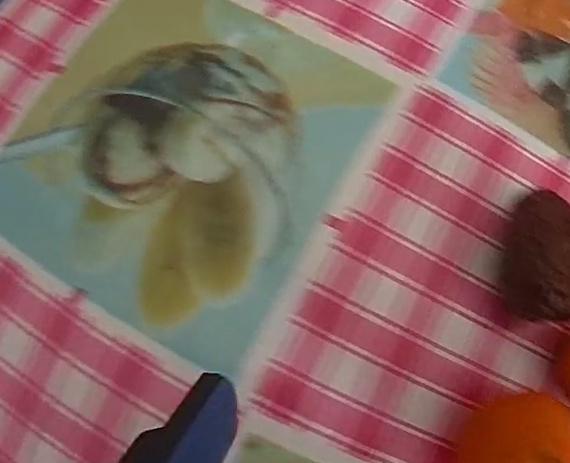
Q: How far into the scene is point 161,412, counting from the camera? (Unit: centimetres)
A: 13.8 cm.
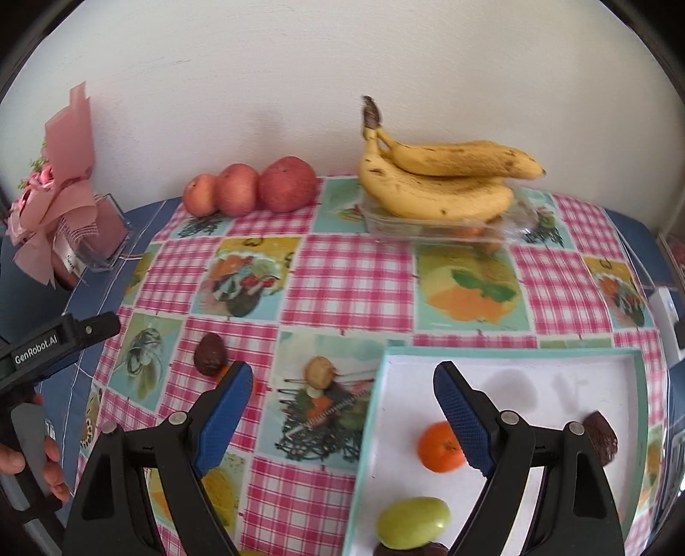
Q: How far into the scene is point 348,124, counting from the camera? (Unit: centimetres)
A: 30.8 cm.
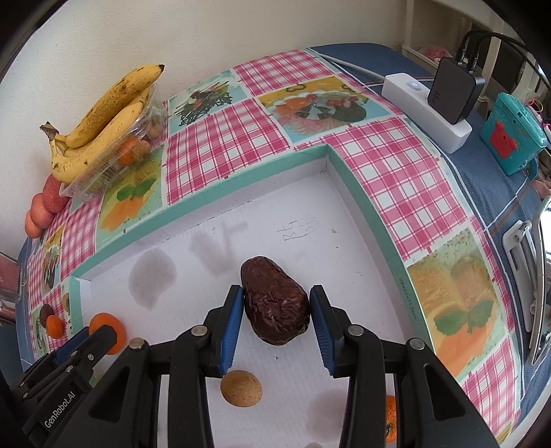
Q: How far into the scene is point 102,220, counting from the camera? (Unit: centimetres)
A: 19.6 cm.
